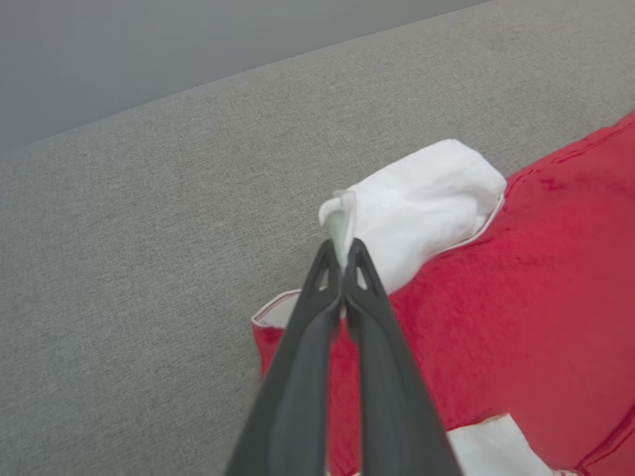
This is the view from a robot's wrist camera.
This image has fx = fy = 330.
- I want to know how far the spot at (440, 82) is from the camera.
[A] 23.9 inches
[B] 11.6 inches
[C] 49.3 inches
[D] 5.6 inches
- B
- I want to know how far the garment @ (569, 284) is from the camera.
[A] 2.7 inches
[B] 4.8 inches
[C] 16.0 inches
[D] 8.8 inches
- D
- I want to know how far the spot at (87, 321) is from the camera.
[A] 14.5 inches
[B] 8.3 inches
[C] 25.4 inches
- B
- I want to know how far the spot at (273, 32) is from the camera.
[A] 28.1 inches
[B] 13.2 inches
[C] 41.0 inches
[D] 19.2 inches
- D
